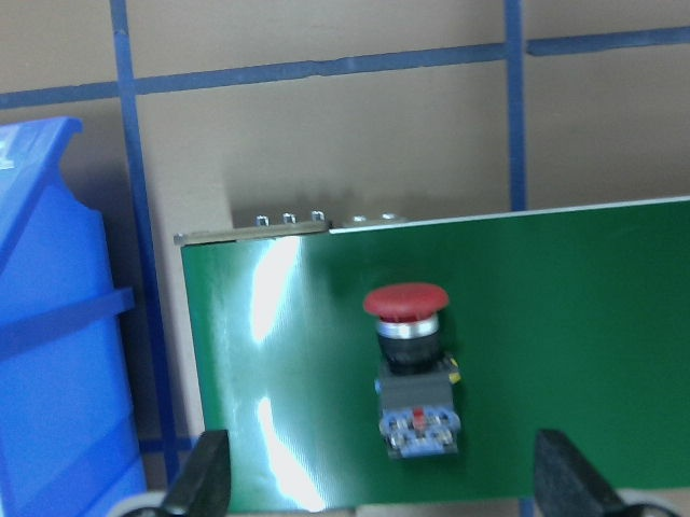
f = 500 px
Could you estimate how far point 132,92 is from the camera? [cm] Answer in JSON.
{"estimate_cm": 32}

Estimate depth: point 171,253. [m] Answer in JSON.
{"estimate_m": 0.33}

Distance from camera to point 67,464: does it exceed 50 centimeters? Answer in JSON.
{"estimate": false}

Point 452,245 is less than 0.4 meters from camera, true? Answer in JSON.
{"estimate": true}

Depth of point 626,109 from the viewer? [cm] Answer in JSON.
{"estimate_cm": 30}

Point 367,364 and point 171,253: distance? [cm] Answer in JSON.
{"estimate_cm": 15}

